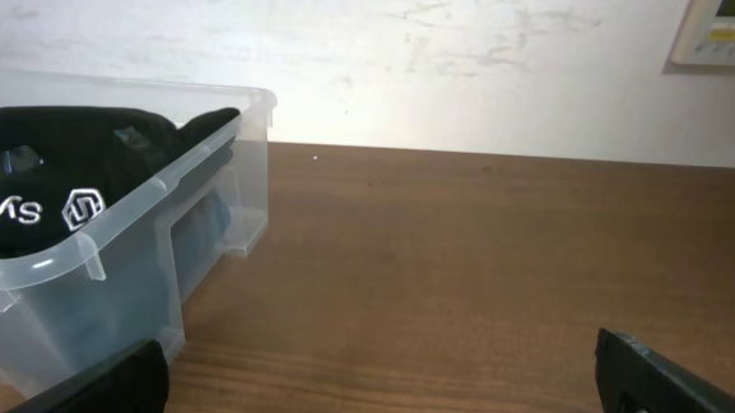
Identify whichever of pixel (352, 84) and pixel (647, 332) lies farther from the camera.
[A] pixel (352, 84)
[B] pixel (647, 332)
[A]
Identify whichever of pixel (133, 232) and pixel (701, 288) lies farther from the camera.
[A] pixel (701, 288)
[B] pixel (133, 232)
[A]
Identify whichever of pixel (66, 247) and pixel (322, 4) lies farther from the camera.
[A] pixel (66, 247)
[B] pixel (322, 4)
[B]
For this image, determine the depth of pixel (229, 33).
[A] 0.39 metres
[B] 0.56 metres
[B]
